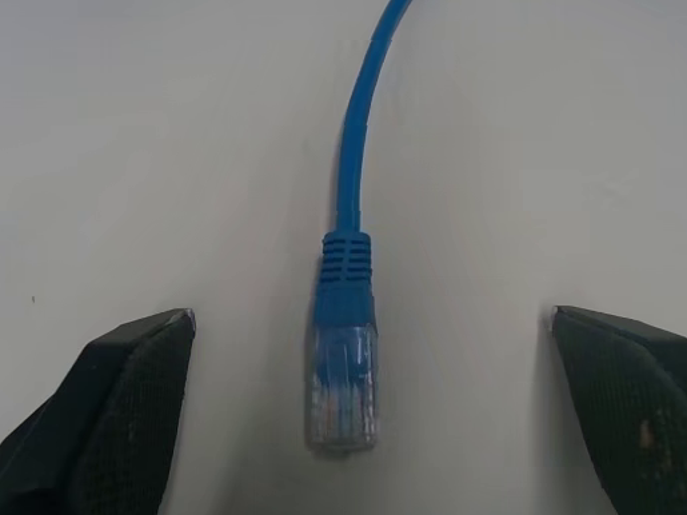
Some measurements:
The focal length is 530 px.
Okay, point <300, 154> versus point <379, 470>: which one's closer to the camera? Point <379, 470>.
Depth estimate for point <635, 448>, please. (in centimeters) Around 7.3cm.
Can you estimate how far point <300, 154> is from point <383, 59>? (in centimeters) Around 3.5cm.
